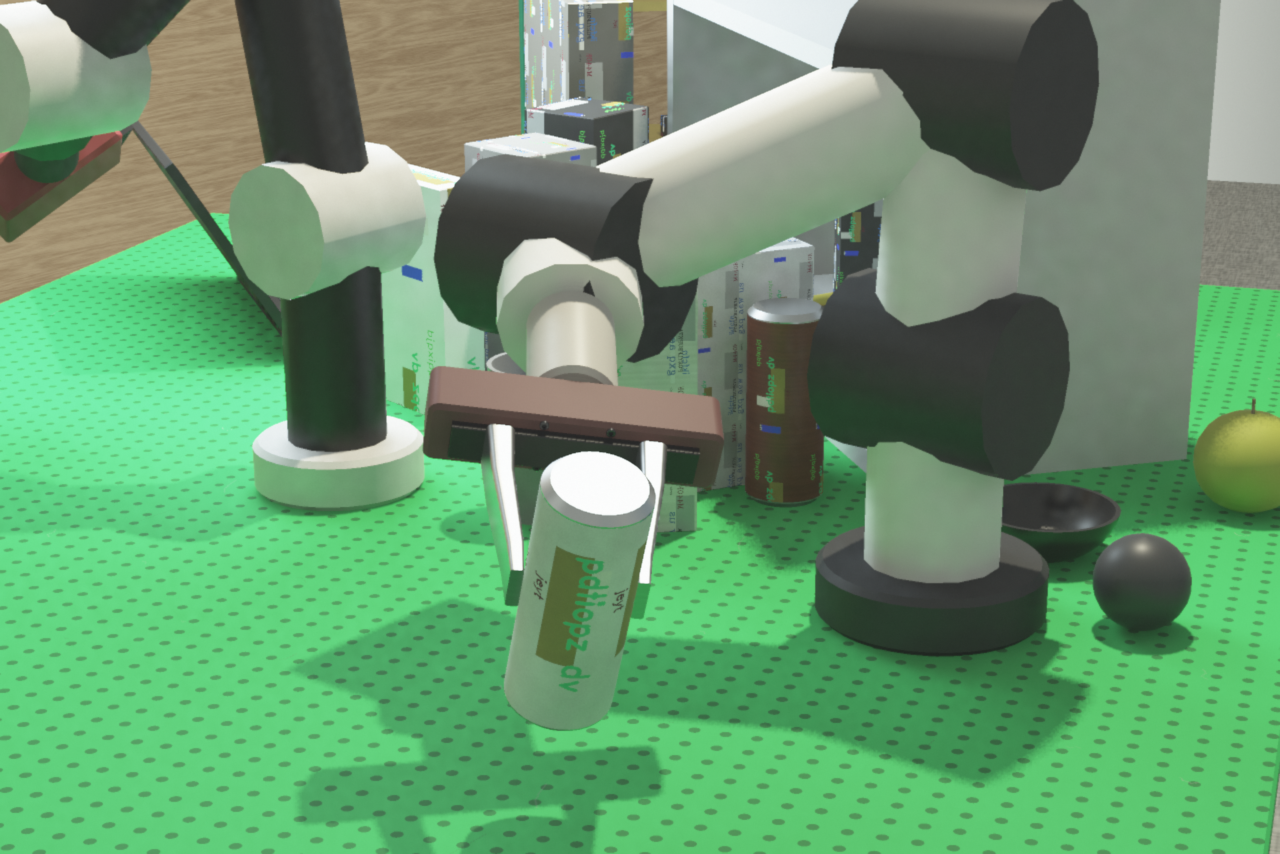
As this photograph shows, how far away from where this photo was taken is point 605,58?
185.8cm

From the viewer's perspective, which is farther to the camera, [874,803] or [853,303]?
[853,303]

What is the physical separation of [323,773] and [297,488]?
39.5cm

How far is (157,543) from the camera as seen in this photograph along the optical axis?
4.789 ft

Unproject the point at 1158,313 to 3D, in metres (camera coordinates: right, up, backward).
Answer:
(0.361, 0.079, -1.573)

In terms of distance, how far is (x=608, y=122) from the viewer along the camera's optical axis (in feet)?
5.755

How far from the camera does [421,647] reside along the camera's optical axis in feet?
4.260

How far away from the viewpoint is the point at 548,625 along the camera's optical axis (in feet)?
3.403

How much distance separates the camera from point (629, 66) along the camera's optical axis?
1865mm

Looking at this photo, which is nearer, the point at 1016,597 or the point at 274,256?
the point at 1016,597

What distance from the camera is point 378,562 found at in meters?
1.426

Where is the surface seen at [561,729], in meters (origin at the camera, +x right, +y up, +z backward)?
(-0.037, -0.144, -1.072)

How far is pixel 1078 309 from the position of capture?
1.556 m

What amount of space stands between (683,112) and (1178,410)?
0.578 metres

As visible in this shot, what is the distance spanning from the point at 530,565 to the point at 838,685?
0.910ft

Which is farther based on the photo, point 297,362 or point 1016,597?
point 297,362

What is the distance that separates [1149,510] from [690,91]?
2.146 feet
